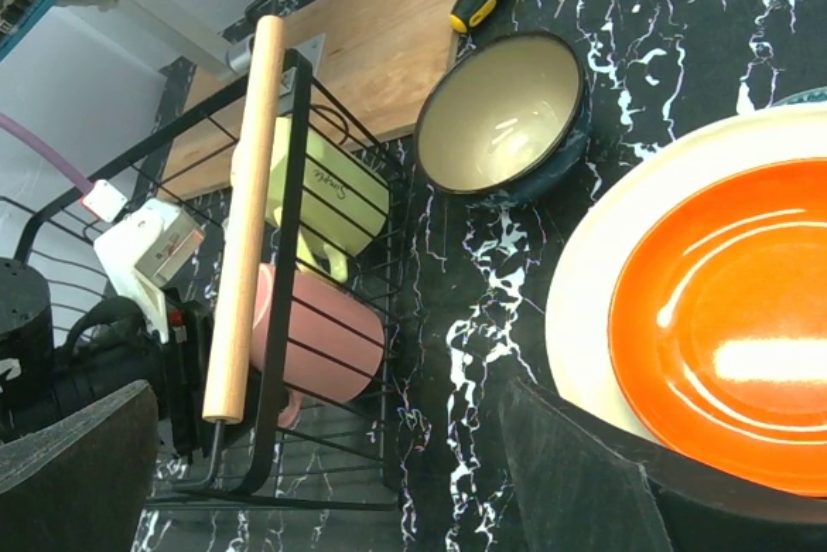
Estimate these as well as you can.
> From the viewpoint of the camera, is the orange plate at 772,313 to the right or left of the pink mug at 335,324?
Right.
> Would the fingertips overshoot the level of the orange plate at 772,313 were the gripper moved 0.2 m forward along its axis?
Yes.
